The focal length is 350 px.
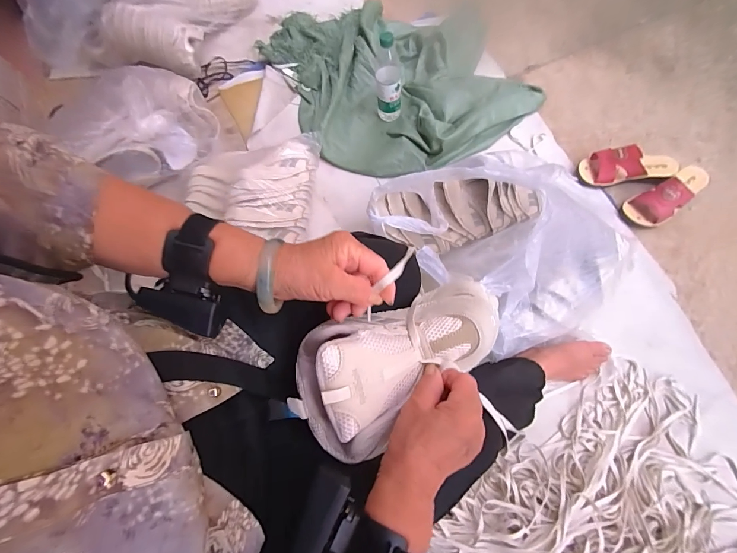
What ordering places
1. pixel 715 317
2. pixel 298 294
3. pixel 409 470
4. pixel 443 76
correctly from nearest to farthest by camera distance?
pixel 409 470
pixel 298 294
pixel 715 317
pixel 443 76

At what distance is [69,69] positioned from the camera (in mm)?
1109

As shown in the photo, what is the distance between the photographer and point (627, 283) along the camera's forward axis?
2.559ft

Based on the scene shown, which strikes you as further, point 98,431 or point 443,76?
point 443,76

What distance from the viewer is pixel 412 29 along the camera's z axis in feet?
3.462

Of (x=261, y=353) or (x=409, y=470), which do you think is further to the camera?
(x=261, y=353)

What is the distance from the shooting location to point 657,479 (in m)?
0.650

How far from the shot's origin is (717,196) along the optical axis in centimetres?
86.6

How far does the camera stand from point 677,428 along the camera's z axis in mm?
684

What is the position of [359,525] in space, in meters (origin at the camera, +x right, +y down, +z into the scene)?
(-0.006, 0.182, 0.255)

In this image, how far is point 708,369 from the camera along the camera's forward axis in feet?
2.399

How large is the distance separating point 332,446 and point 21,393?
24.2cm

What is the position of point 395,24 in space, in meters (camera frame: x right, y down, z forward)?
(0.083, -0.778, 1.076)

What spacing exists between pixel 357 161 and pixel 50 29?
107.8cm

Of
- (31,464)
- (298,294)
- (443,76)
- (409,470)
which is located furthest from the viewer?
(443,76)

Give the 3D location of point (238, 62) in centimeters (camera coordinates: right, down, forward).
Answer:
(-40.3, -66.4, 107.9)

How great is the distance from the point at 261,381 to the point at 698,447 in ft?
2.748

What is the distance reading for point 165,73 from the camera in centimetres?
81.4

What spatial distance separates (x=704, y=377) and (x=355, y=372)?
83.9 centimetres

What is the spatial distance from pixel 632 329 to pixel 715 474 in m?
0.289

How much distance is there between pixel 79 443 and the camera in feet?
0.528

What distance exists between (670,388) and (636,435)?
12.6 centimetres

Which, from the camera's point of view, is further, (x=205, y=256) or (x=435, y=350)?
(x=435, y=350)
